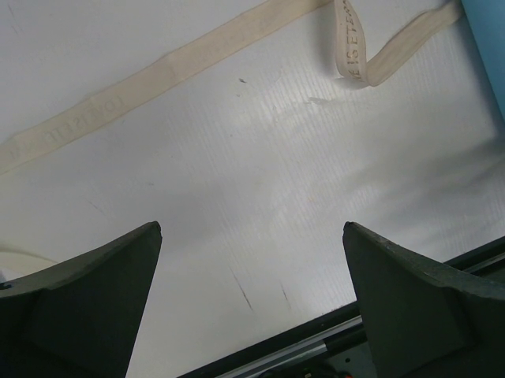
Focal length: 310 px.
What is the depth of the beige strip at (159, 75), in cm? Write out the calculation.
Physical size ~ 2.5 cm
Edges: (153, 64), (167, 90)
Apparent size = sqrt((167 - 153)**2 + (90 - 64)**2) = 30 px
Distance from the camera = focal length * physical size / apparent size = 310 * 2.5 / 30 = 25.8 cm
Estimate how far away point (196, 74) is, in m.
0.28
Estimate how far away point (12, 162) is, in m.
0.27
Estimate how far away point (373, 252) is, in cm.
11.0
